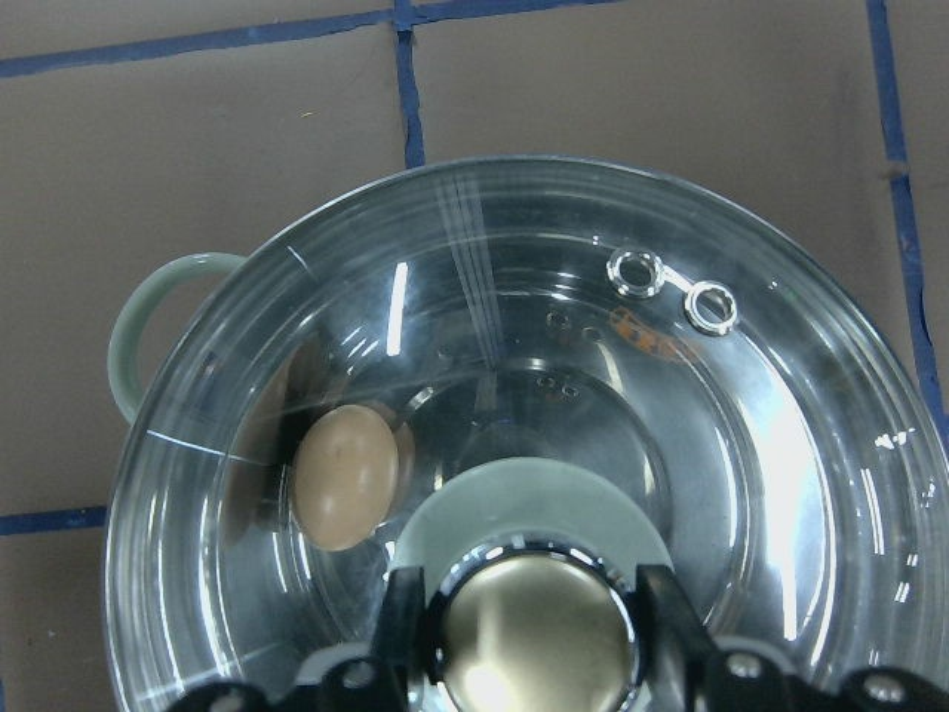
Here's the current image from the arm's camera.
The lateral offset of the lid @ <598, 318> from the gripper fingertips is 29 mm right.
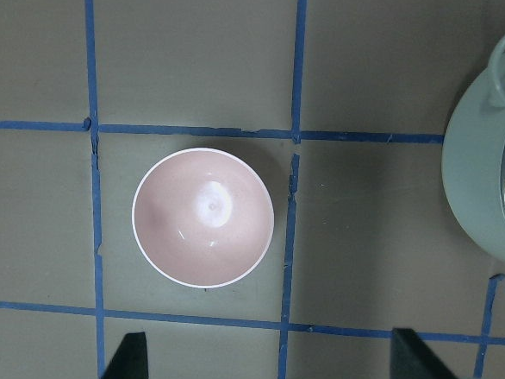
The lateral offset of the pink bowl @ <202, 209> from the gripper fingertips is 53 mm left.
